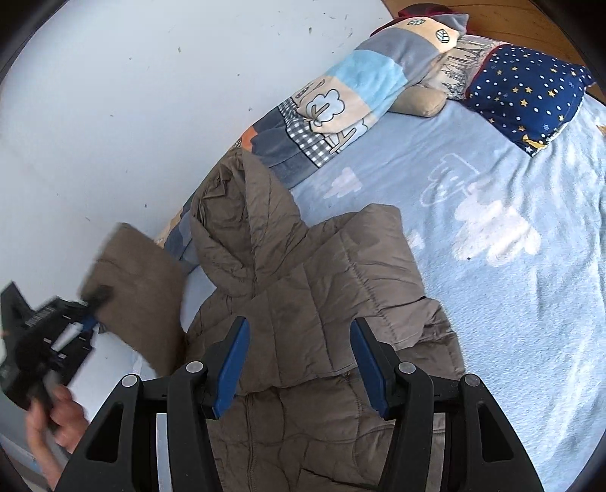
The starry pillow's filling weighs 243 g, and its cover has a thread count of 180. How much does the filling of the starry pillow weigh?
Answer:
243 g
camera to the spot at (392, 193) longer than camera to the spot at (450, 294)? (yes/no)
Answer:
Yes
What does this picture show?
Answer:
A gripper's two jaws are over a brown quilted jacket laid on a bed with a light blue cover, with pillows and a patchwork piece of bedding behind it and another gripper at the left.
So how far away from us is the spot at (203, 84) in this picture?
Answer:
Approximately 26.2 inches
If I'm looking through this camera, how far away is the spot at (288, 211)?
Answer:
Approximately 15.8 inches
From where the camera sits, does the brown quilted jacket at pixel (303, 302) lie nearer than the point at pixel (341, 106)? (yes/no)
Answer:
Yes
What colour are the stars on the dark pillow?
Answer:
Yellow and white
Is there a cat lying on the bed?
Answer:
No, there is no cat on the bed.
